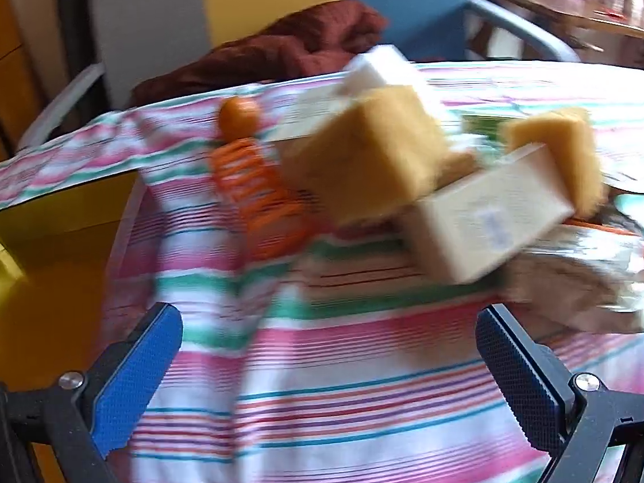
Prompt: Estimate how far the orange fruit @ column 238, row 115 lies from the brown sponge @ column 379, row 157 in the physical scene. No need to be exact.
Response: 21 cm.

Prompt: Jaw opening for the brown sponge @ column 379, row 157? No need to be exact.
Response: 6 cm.

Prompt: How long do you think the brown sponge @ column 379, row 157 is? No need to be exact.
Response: 8 cm.

